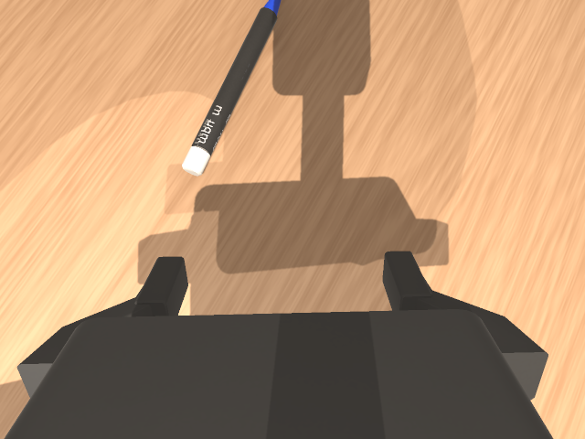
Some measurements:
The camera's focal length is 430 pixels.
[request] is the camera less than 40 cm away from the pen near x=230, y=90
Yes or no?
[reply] Yes
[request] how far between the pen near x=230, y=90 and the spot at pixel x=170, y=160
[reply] 43 mm
